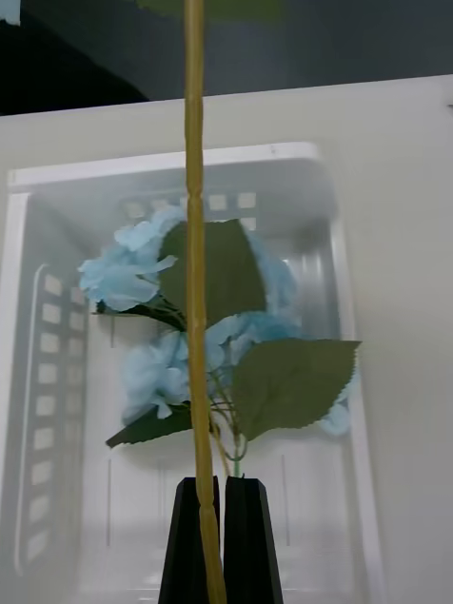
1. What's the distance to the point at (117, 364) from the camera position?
Approx. 14.2 inches.
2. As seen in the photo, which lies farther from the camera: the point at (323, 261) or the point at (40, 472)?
The point at (323, 261).
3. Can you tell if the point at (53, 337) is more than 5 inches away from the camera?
Yes.
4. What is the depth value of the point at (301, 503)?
Approx. 12.7 inches.
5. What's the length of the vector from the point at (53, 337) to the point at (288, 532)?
Approx. 10.3 inches.
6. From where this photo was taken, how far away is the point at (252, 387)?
Approx. 11.1 inches.
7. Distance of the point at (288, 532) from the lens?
Approx. 12.5 inches.
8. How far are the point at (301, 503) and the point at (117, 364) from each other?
Approx. 8.2 inches.
